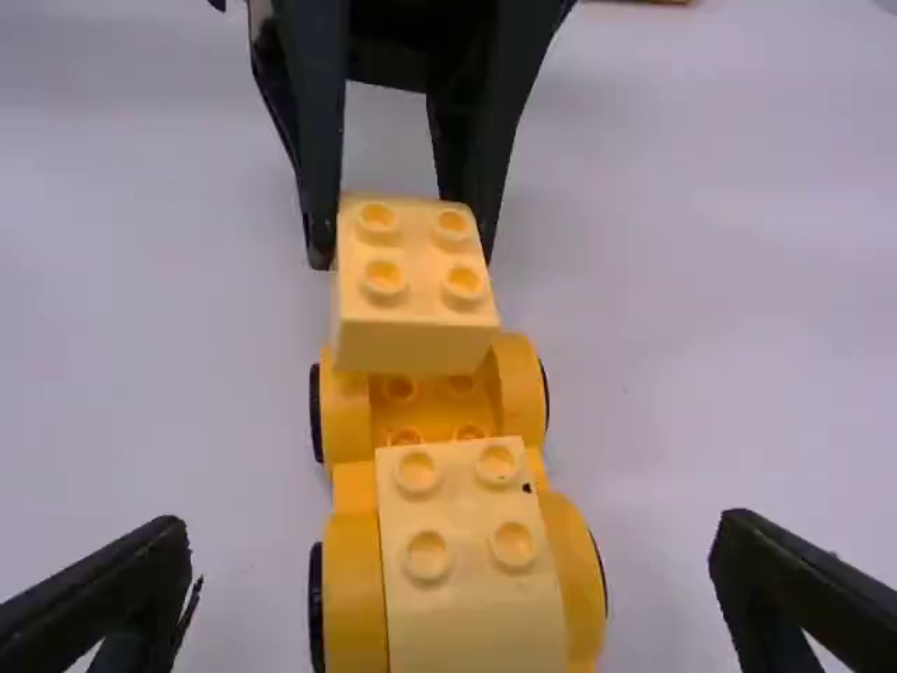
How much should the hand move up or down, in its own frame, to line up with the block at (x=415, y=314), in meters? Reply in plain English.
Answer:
The TCP, moving up or down in the gripper frame to center on the block at (x=415, y=314), needs to go 0.030m up.
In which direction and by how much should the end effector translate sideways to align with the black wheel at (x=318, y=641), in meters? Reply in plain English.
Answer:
The lateral move that lines the hand up with the black wheel at (x=318, y=641) is 0.027m to the left.
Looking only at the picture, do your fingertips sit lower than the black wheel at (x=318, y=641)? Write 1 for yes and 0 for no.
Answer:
0.
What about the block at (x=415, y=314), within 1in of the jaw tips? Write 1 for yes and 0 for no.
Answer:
0
